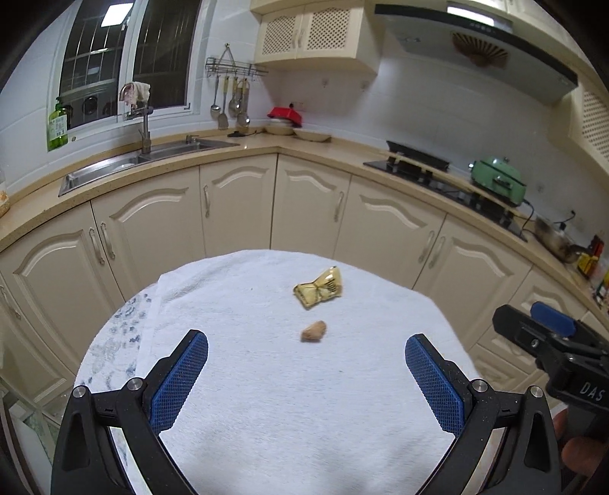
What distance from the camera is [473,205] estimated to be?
2.647ft

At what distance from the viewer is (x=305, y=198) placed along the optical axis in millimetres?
1186

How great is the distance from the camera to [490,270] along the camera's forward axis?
2.557 ft

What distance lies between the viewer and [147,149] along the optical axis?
0.900 metres

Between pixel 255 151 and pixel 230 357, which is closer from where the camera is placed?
pixel 230 357

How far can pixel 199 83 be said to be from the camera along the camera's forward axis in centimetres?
105.1

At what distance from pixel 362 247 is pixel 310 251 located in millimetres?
318

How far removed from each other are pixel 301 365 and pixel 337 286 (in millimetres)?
144

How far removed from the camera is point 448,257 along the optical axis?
0.882m

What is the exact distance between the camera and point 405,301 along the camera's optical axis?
39.6cm

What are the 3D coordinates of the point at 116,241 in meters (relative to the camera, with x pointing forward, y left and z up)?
(0.656, 0.663, 0.089)

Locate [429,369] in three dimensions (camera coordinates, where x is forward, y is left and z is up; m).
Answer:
(0.086, -0.051, -0.042)

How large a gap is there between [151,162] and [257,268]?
66.5 centimetres

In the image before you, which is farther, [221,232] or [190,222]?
[221,232]

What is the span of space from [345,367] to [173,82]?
1.638 m

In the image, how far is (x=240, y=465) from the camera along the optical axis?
0.550 ft

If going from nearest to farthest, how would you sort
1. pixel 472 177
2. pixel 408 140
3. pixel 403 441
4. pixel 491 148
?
pixel 403 441
pixel 472 177
pixel 491 148
pixel 408 140

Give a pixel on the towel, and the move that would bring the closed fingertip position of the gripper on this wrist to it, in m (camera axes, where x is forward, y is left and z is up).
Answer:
(267, 400), offset (0.105, 0.043, -0.109)
